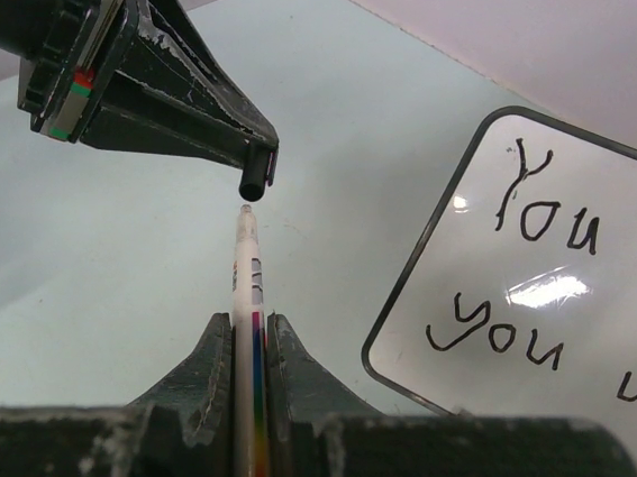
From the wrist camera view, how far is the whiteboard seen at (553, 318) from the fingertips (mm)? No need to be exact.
258

